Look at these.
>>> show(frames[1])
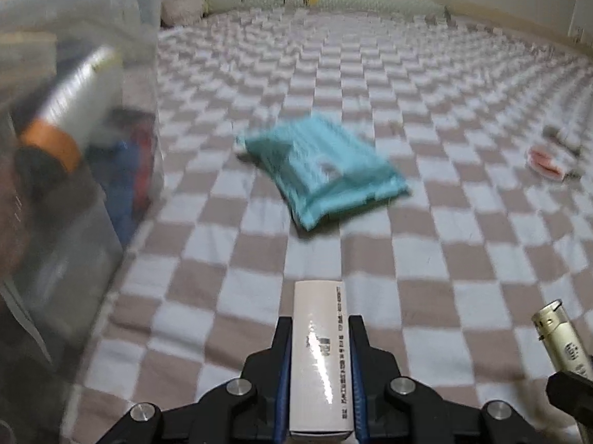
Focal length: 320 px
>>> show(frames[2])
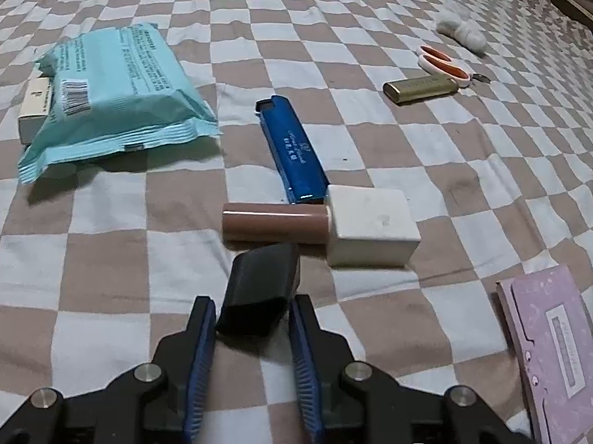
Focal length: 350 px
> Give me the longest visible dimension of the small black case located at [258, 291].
approx. 3.4 cm
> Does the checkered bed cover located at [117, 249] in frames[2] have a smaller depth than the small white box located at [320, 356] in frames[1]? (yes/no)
no
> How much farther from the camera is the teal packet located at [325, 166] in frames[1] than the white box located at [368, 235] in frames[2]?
10.4 cm
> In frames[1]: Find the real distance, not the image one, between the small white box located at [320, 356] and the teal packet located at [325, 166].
approx. 17.2 cm
